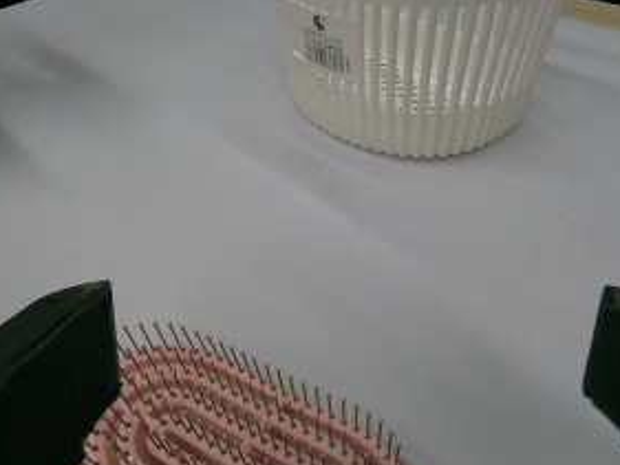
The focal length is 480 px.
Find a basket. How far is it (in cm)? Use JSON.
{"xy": [426, 67], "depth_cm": 22.0}
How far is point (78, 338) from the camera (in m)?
0.073
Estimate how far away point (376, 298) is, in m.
0.205
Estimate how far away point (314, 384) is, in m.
0.182
